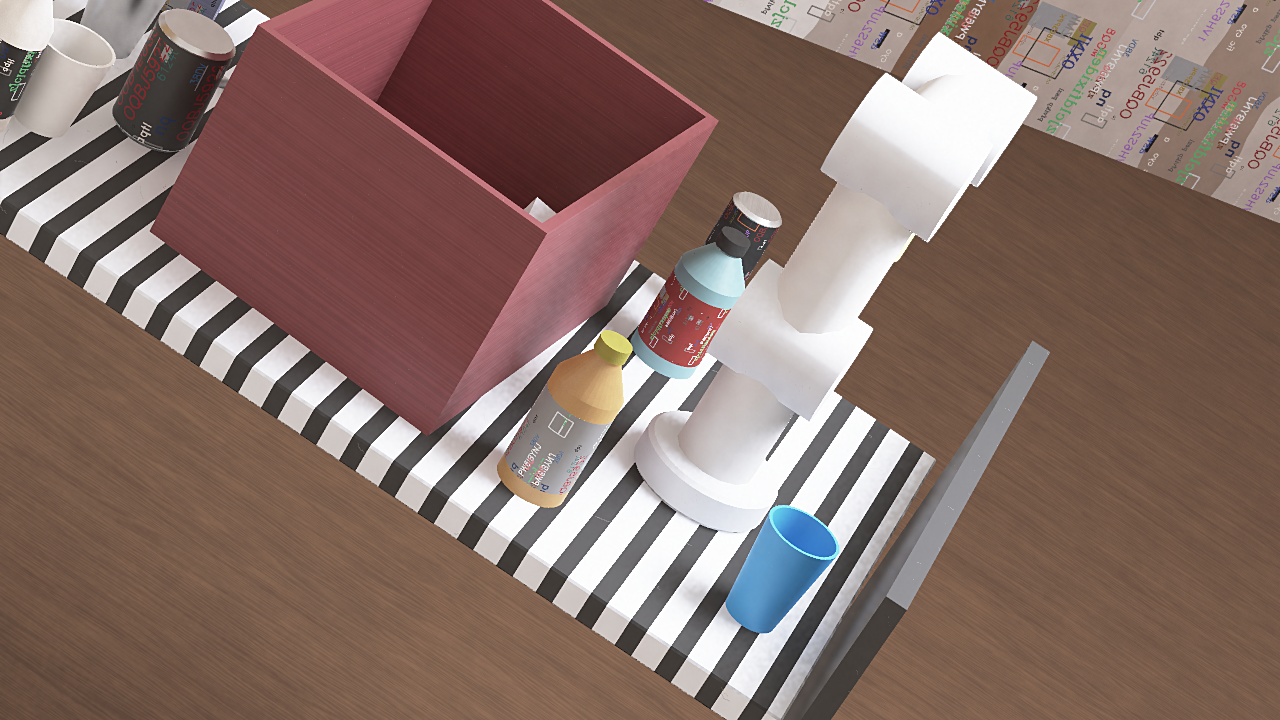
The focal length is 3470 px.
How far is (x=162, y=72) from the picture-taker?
304.4 cm

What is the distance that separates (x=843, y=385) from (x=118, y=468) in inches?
58.17

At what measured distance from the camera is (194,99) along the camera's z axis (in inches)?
120.49

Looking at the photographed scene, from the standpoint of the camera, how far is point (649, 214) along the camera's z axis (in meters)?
3.173

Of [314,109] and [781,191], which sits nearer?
[314,109]

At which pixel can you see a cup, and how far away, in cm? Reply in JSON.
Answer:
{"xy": [64, 79], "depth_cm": 297.1}

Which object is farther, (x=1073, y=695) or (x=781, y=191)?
(x=781, y=191)

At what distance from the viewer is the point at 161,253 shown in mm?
2949

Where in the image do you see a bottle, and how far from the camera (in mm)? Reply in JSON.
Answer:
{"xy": [566, 423], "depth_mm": 2882}

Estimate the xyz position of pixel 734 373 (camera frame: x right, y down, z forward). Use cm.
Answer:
(8.2, 1.2, 300.5)

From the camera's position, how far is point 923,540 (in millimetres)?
2870

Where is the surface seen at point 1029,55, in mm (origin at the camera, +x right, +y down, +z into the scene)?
(726, -568, 6470)

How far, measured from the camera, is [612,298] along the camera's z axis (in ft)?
10.808

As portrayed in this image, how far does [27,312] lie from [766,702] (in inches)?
68.96

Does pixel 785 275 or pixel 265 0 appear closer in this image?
pixel 785 275

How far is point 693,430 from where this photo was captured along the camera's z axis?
3039mm

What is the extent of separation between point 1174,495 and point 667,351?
2.516m

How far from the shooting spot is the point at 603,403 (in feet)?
9.437

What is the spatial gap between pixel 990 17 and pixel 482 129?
3268 millimetres
